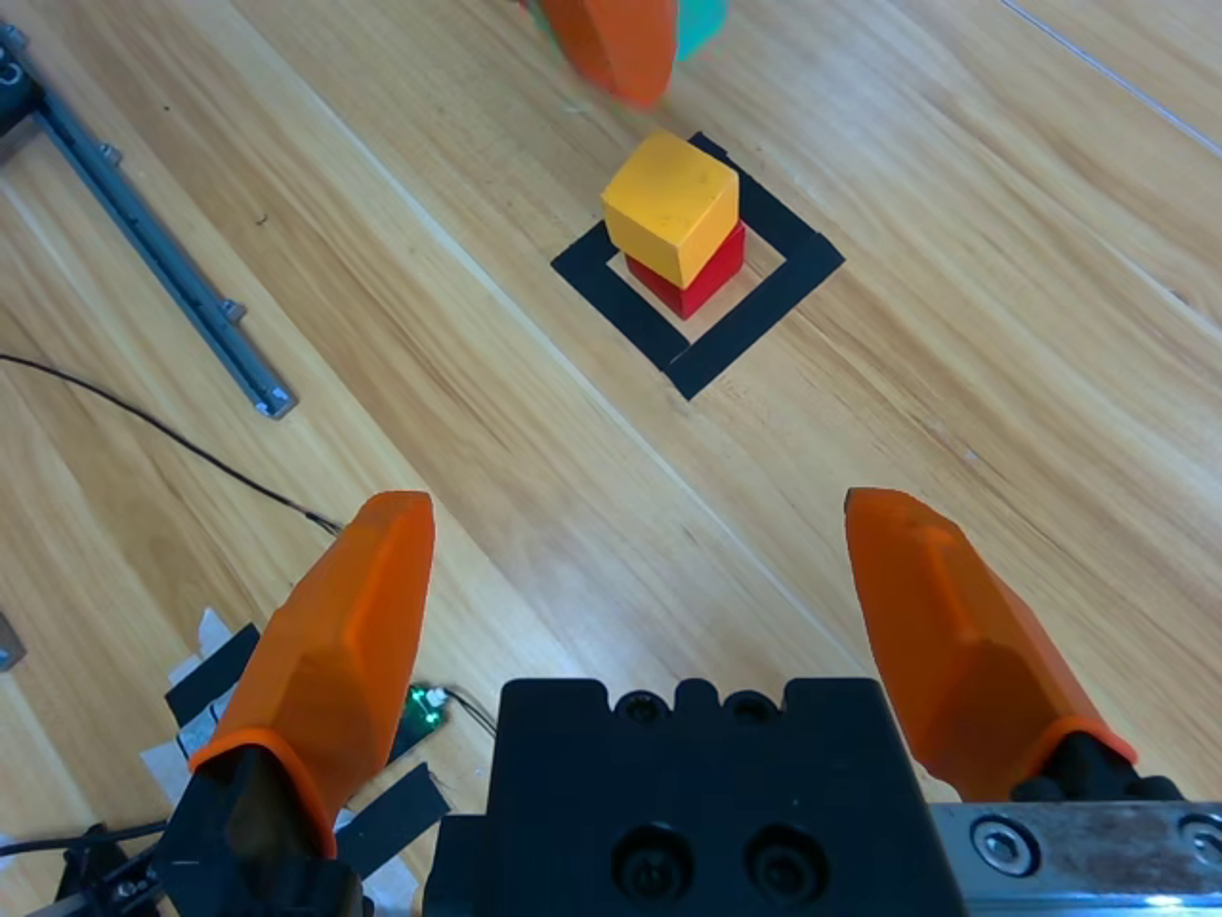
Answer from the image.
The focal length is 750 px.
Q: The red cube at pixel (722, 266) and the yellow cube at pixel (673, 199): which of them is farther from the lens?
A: The red cube
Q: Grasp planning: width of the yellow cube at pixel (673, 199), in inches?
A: 2.1in
